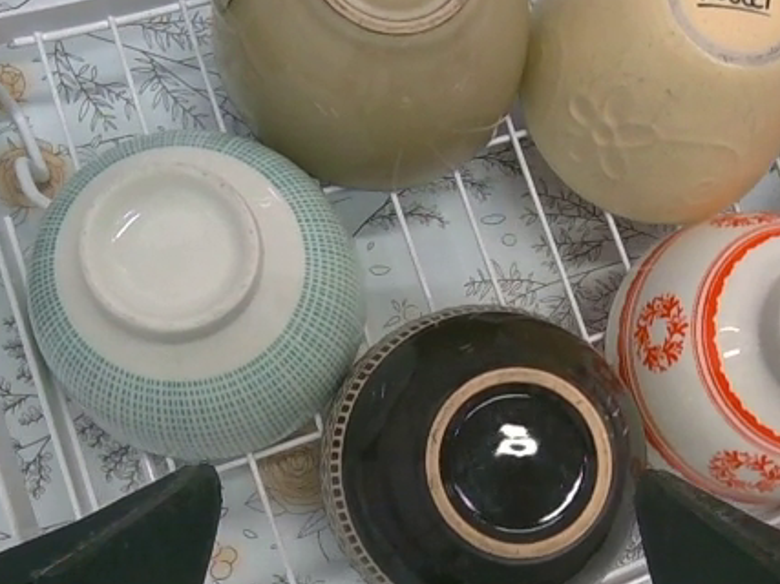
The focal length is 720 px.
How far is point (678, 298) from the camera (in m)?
0.240
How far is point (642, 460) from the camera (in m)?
0.217
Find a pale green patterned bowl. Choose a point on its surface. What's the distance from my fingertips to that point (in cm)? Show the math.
Where the fingertips would meet: pixel (426, 485), depth ≈ 14.9 cm
Pale green patterned bowl: pixel (198, 311), depth ≈ 20.8 cm
Forward = object depth - fingertip depth = 20.8 - 14.9 = 5.9 cm
Right of the fingertips ≈ -6.7 cm
Down from the fingertips ≈ -4.4 cm
Distance = √(forward² + right² + down²) = √(5.9² + (-6.7)² + (-4.4)²) = 10.0 cm
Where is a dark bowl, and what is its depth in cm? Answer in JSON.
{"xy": [481, 464], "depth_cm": 19.7}
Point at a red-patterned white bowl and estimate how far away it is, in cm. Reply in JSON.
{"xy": [762, 342], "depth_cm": 22.8}
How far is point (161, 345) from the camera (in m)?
0.211
